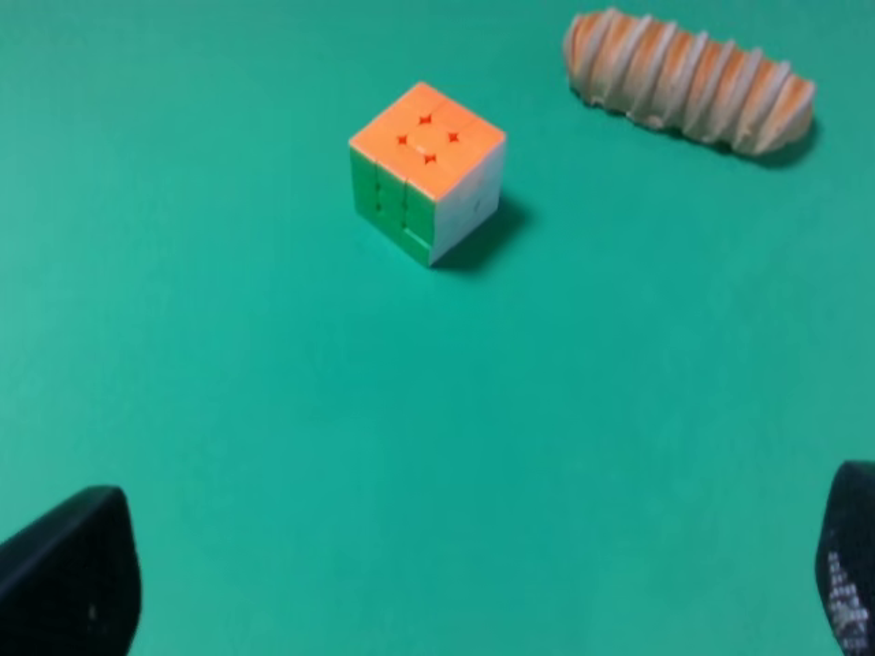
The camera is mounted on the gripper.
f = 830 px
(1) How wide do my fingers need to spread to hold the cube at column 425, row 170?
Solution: Around 80 mm, I'd say.
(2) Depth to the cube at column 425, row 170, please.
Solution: 396 mm or so.
